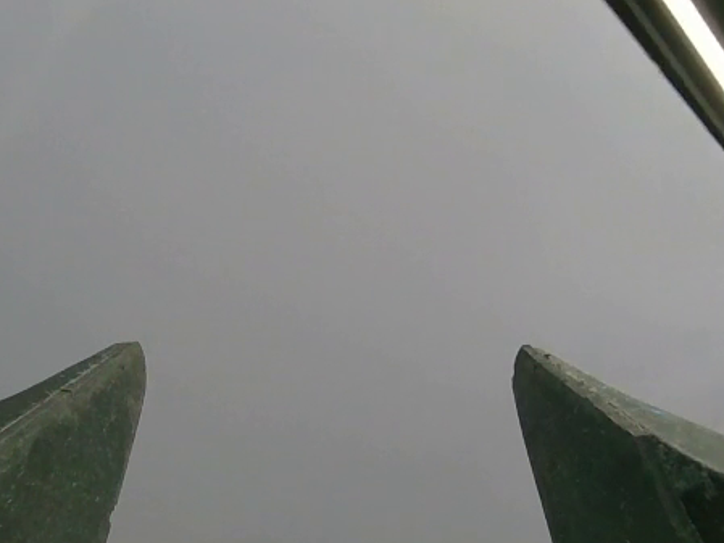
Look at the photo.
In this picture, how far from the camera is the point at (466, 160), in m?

About 0.531 m.

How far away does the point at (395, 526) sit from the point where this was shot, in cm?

Around 63.1 cm.

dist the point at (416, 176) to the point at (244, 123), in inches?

Around 5.8 in, point to point.

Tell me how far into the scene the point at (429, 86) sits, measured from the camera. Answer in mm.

It's about 498 mm away.

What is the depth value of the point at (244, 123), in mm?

Somewhere near 450 mm.

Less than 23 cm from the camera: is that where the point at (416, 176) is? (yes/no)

No

